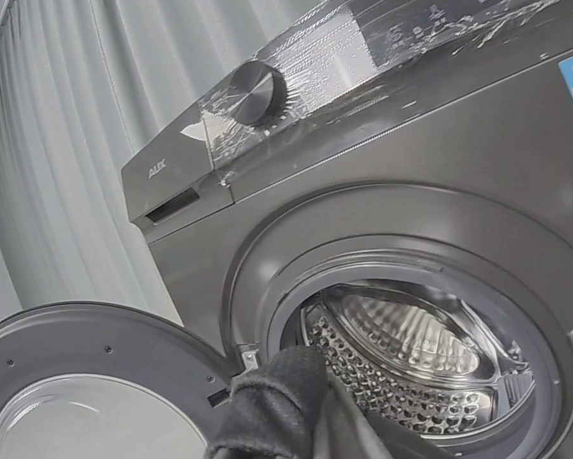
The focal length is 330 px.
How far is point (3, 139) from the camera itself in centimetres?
231.9

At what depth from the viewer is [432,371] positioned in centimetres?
60.0

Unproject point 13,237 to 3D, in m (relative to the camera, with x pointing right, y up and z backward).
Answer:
(-2.654, -0.133, -2.702)

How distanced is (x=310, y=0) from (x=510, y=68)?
766 mm

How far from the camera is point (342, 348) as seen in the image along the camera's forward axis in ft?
2.20

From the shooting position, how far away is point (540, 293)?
0.22 metres

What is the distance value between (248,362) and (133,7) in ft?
4.30

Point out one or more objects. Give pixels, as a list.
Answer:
- cloth (270, 397)

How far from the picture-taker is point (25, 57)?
1725 mm

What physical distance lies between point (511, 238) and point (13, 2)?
127.62 inches

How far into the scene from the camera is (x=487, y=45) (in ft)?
0.59

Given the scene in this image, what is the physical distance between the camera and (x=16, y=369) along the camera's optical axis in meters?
0.33

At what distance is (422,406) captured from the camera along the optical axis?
0.53 metres

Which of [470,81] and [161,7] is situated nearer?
[470,81]

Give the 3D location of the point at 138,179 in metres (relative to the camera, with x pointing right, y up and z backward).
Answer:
(-0.207, 0.067, -0.437)

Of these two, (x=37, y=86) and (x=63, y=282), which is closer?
(x=37, y=86)

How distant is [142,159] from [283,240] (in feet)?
0.78
